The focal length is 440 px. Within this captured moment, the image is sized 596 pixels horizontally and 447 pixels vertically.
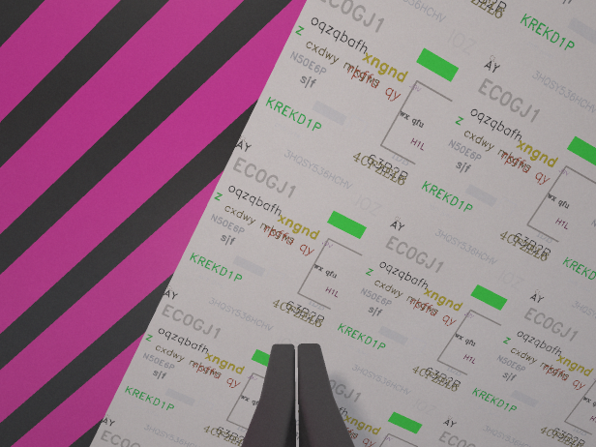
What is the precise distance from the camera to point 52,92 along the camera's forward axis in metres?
0.14

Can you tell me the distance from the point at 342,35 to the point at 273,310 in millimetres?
98

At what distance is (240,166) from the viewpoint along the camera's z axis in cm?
15.2

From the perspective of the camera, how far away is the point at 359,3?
140mm

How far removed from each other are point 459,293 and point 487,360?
0.102ft

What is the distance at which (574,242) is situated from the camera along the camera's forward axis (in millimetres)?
161

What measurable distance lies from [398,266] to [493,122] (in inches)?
2.34

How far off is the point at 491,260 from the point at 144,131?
0.430 feet

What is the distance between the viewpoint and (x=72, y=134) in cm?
14.8

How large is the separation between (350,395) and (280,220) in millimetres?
76

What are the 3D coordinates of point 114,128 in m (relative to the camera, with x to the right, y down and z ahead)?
(-0.061, -0.032, 0.148)

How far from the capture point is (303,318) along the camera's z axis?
166 mm

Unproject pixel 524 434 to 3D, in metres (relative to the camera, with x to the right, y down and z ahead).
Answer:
(0.092, 0.086, 0.181)

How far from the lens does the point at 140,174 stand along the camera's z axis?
0.15 metres

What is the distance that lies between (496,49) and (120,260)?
14.7cm

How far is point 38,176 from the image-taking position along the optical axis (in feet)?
0.50

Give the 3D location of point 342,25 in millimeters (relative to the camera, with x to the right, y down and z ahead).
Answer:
(14, -63, 141)

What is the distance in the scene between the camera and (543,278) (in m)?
0.17
